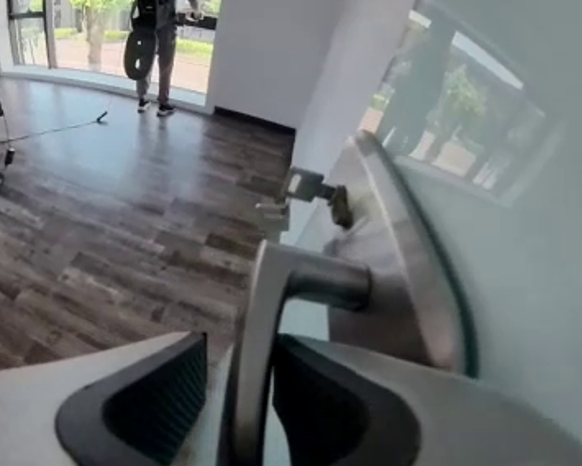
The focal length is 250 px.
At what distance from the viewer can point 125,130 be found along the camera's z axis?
177.2 centimetres

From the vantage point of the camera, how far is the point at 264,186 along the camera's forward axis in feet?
6.151

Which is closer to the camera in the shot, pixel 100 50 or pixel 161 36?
pixel 161 36

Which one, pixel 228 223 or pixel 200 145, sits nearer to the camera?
pixel 228 223

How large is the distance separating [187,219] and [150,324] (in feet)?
2.214

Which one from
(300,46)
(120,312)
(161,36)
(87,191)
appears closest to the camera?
(120,312)

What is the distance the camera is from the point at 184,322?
1.028 m

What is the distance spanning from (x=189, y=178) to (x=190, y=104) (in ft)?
4.135

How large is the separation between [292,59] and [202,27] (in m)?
1.044

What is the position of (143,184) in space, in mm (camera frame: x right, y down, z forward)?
(-985, -317, 1451)

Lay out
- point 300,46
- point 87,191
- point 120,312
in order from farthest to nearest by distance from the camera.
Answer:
1. point 300,46
2. point 87,191
3. point 120,312

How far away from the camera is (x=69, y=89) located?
196.3 cm

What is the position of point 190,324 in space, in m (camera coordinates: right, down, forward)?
(-0.438, 0.423, 1.038)

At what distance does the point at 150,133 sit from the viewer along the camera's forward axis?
6.079 ft

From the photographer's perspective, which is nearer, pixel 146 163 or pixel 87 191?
pixel 87 191

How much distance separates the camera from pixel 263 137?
2414mm

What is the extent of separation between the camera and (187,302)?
3.587 ft

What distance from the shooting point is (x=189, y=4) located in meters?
1.609

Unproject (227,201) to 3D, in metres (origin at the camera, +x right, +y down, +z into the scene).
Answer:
(-0.431, -0.216, 1.631)

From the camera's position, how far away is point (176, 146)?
184.2 cm

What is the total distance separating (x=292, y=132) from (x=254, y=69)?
773 millimetres

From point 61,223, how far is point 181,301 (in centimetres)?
84.5

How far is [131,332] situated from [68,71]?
3.638 meters
